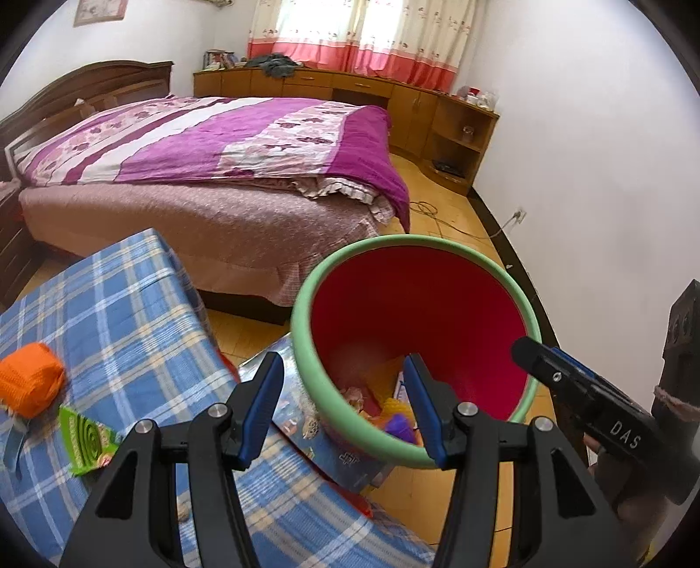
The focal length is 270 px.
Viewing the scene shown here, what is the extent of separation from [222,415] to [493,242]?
1.889m

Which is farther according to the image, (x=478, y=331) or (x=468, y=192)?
(x=468, y=192)

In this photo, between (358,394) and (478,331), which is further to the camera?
(358,394)

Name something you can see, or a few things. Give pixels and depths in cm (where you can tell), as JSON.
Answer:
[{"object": "green coil packet", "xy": [85, 439]}, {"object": "blurred purple packet", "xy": [400, 424], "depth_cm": 33.3}, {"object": "blue printed sheet", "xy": [346, 459], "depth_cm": 35.1}, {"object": "blue checked table", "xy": [110, 306]}, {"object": "purple quilt", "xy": [245, 144], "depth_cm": 60.6}, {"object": "orange ball", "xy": [31, 389]}]

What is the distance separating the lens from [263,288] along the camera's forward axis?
2.293 ft

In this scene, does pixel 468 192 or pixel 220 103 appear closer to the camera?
pixel 220 103

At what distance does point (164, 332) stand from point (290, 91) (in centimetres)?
296.7

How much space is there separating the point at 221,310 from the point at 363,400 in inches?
26.21

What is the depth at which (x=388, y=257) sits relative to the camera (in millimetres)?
311

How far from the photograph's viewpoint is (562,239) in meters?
0.963

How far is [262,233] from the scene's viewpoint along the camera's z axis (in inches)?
23.26

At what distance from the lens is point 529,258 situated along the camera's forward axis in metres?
1.223

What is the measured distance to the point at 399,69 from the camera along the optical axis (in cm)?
221.1

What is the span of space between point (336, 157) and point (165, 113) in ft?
5.348

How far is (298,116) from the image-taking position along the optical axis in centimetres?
108.9

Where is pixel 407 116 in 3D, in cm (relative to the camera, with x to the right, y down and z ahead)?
(61.0, -172.8, 223.9)

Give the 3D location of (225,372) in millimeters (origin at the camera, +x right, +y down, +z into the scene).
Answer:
(-98, 68, 194)

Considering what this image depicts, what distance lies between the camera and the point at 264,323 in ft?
2.881
